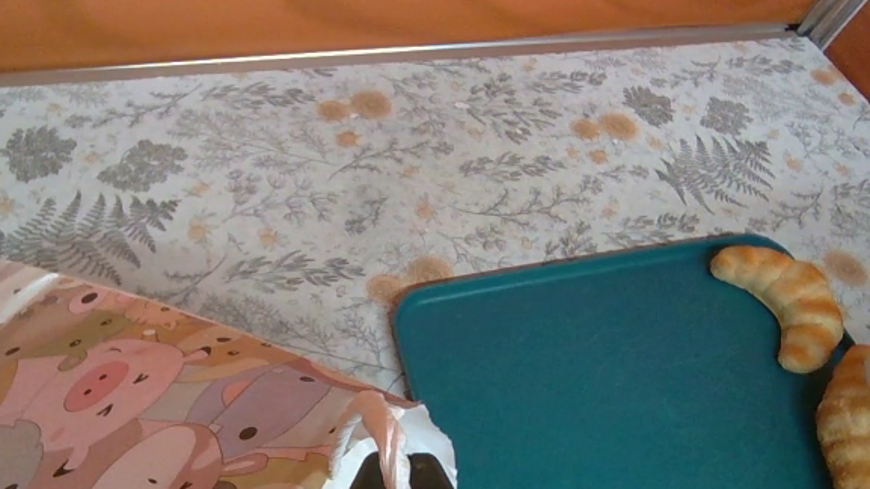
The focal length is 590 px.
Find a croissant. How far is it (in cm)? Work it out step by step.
Position in the image: (787, 286)
Opposite edges: (746, 246), (830, 355)
Size in pixels = √((830 − 746)² + (355 − 246)²) = 138 px
Real size ≈ 10.5 cm
Depth = focal length × real size / size in pixels = 590 × 10.5 / 138 = 44.9 cm
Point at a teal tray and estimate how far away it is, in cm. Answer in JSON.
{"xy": [644, 482], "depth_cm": 41.0}
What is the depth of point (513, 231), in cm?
52.1
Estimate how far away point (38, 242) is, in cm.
45.3
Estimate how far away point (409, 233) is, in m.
0.505
